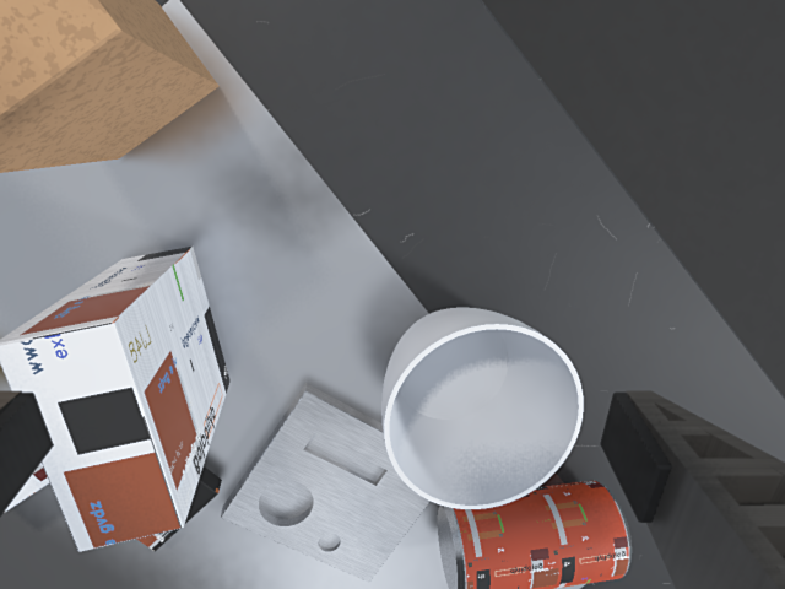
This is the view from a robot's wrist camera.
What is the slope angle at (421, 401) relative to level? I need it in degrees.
0
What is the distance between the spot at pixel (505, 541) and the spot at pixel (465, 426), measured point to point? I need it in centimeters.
8
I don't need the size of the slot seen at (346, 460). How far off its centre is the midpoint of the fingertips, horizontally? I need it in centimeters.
16
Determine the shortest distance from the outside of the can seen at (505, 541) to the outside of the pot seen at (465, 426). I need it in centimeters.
4
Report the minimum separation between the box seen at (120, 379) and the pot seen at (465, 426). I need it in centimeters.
9
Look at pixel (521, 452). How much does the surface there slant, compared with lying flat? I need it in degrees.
82
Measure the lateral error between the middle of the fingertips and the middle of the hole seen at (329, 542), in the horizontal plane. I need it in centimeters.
23
